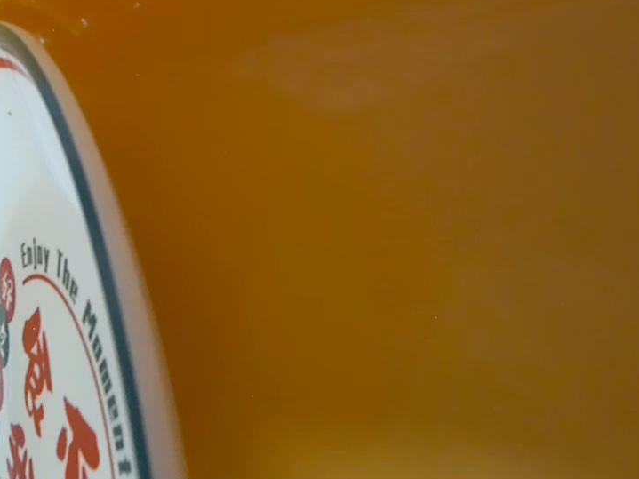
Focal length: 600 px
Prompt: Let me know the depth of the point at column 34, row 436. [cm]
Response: Close to 15.0 centimeters.

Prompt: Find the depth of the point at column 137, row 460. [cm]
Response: It's 7.2 centimeters away.

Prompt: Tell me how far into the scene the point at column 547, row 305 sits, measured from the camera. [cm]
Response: Maybe 10.5 centimeters.

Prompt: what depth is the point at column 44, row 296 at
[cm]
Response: It's 13.7 centimeters away.

